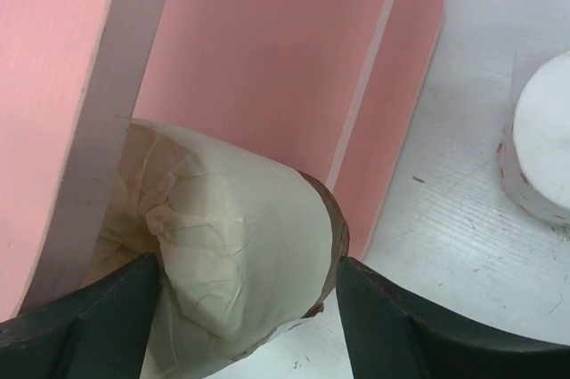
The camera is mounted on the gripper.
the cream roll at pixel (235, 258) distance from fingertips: 0.026 m
